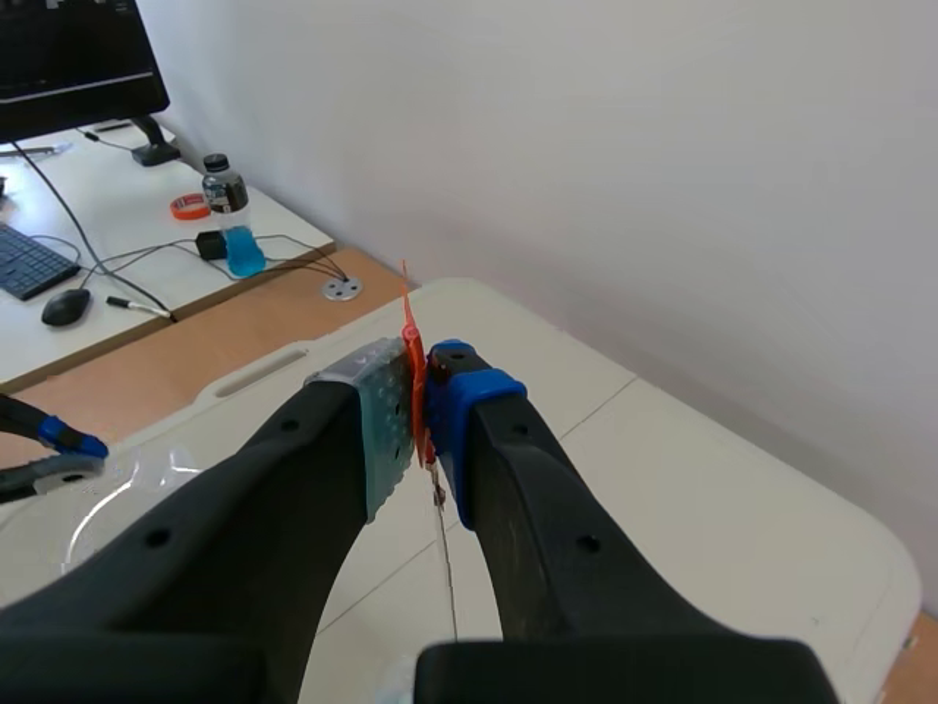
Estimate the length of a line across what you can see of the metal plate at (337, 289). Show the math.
Physical size ≈ 7.3 cm
Opposite edges: (323, 288), (362, 288)
Size in the image = 362 - 323 = 39 px
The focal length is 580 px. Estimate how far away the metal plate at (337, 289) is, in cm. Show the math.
Depth = focal length · physical size / size in the image = 580 · 7.3 / 39 = 108.6 cm
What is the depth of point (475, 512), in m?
0.102
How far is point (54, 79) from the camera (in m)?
1.131
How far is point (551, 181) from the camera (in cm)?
71.5
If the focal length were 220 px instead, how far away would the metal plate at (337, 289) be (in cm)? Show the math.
Depth = focal length · physical size / size in the image = 220 · 7.3 / 39 = 41.2 cm
